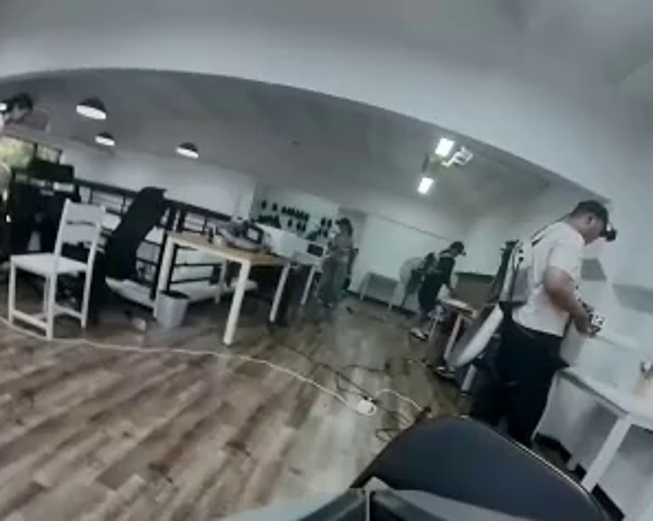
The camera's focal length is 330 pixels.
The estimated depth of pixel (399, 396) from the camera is 257 centimeters.
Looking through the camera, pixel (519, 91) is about 251 centimeters away.
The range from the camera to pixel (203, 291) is 383 centimeters.
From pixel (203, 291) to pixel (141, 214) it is 128 centimeters.
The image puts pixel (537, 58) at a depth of 248 centimeters.
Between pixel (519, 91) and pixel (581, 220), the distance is 149 centimeters.
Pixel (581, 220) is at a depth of 166 centimeters.
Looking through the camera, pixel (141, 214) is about 282 centimeters away.
